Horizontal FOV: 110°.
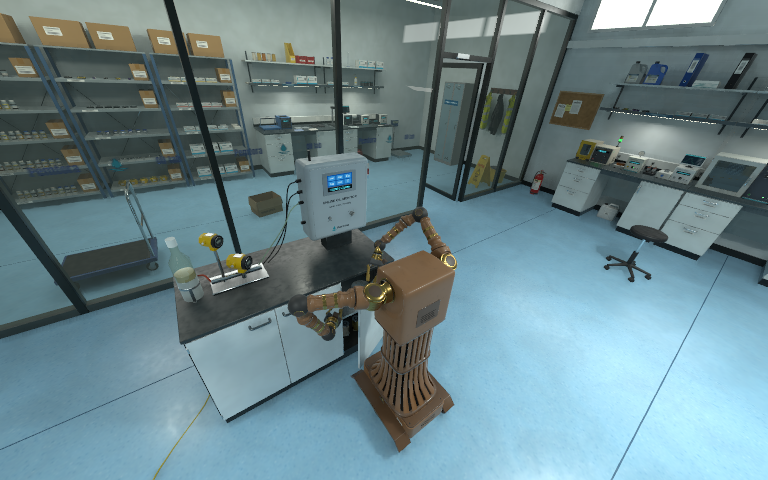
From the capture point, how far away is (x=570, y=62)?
4646 mm

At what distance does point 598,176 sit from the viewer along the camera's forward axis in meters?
4.23

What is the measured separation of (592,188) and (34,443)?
6.33m

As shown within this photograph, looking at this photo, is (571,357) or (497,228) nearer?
(571,357)

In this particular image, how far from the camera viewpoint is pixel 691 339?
2.47 meters

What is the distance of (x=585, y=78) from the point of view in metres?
4.54

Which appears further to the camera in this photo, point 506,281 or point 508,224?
point 508,224

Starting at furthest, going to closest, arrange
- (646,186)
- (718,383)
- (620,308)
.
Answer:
1. (646,186)
2. (620,308)
3. (718,383)

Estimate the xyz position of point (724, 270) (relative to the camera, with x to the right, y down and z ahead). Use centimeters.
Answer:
(434.3, 38.9, 345.8)

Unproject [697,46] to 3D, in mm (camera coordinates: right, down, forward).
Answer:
(4082, -2519, 3529)

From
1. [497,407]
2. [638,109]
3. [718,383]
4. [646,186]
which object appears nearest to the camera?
[497,407]

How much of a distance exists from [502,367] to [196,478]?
2.07 m

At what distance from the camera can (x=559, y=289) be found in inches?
116.76

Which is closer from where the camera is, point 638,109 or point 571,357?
point 571,357

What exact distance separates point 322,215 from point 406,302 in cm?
84.7

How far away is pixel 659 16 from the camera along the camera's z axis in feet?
12.18

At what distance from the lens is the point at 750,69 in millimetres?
3260

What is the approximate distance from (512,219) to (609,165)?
171.0 centimetres

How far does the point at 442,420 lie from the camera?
5.830ft

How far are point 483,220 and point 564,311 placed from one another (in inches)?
75.62

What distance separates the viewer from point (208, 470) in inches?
58.90

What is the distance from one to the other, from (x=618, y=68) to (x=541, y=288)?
3899 millimetres

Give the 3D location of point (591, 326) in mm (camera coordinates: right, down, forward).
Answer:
(1942, 810, 2537)
